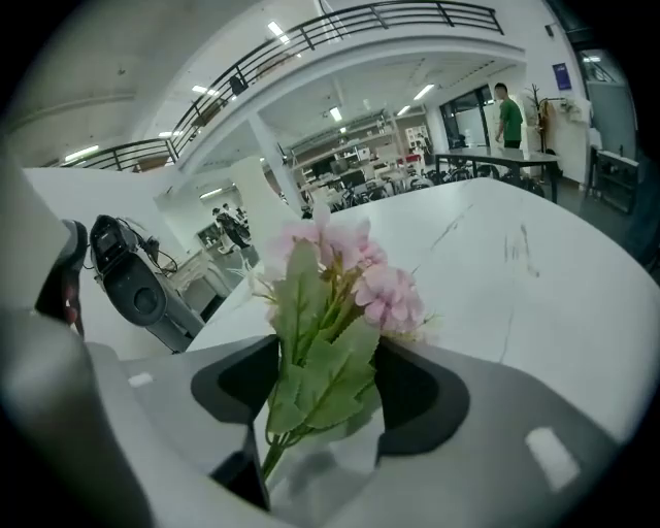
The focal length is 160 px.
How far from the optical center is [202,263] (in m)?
1.427

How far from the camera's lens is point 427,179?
1667mm

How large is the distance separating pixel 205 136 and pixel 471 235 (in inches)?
156.91

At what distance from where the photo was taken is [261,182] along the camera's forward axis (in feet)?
0.727

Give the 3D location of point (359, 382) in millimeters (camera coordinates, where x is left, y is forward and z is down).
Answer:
(-19, 81, 75)

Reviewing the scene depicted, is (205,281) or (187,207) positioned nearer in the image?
(205,281)

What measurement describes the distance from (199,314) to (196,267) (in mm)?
664

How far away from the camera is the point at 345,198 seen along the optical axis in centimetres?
203.9

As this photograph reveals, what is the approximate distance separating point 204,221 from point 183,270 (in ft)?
14.024

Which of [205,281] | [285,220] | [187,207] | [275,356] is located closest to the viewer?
[275,356]

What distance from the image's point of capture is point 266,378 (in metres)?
0.081

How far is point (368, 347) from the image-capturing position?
0.265 feet

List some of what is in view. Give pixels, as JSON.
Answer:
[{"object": "blooms", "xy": [361, 273]}]

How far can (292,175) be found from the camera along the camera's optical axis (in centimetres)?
253.9

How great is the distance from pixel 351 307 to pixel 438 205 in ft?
1.178

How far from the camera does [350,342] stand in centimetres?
8.2

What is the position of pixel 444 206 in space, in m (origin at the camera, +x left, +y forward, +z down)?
(-0.259, 0.287, -0.119)
